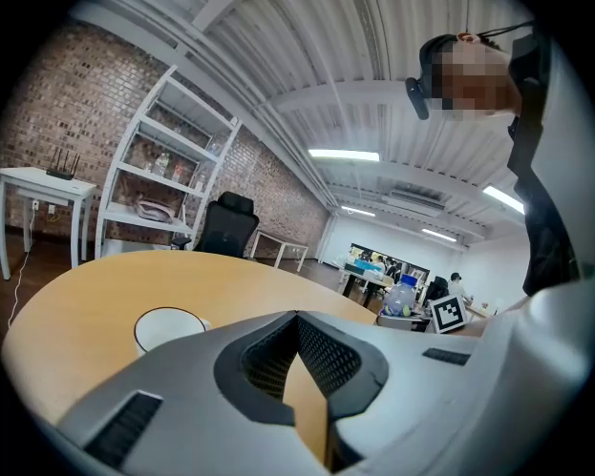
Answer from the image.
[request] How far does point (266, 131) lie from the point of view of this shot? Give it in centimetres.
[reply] about 223.2 cm
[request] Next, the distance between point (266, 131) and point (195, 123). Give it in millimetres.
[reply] about 1299 mm
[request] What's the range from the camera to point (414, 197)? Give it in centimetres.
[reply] about 274.1 cm
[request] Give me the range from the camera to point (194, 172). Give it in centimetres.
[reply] about 156.6 cm
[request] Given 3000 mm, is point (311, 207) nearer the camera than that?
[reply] no
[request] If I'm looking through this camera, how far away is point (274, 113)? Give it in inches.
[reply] about 65.9 in
